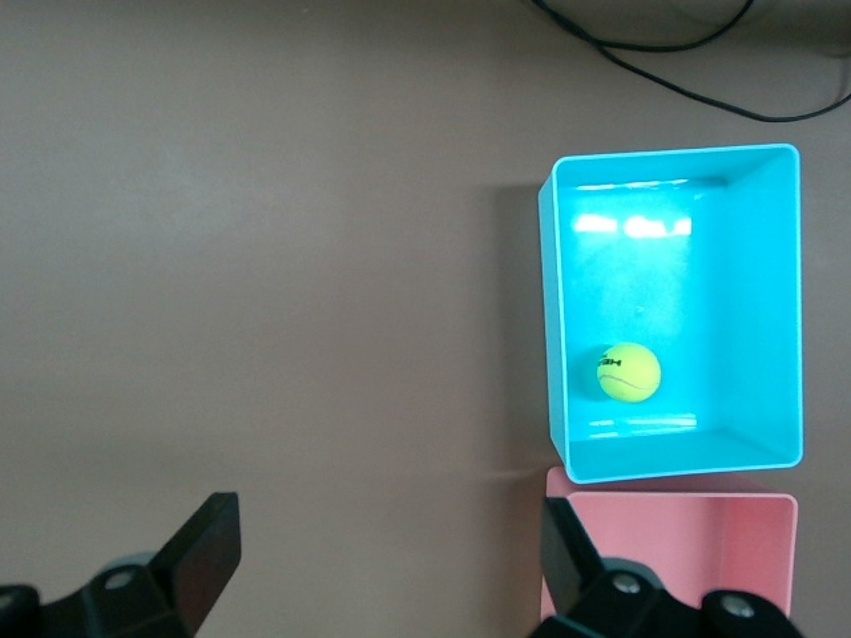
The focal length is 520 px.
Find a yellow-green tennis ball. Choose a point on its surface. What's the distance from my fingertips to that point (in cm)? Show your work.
Where the fingertips would meet: at (394, 508), depth ≈ 16.4 cm
Yellow-green tennis ball: at (628, 368), depth ≈ 54.5 cm
Ahead = object depth - fingertip depth = 54.5 - 16.4 = 38.1 cm
Right of the fingertips ≈ 22.3 cm
Down from the fingertips ≈ -0.9 cm
Distance = √(ahead² + right² + down²) = √(38.1² + 22.3² + (-0.9)²) = 44.2 cm
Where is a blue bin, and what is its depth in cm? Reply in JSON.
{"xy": [672, 246], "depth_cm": 59.3}
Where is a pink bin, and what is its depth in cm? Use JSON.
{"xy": [708, 531], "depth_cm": 60.7}
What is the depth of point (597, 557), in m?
0.12
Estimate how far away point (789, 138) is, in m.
0.59
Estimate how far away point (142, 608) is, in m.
0.10
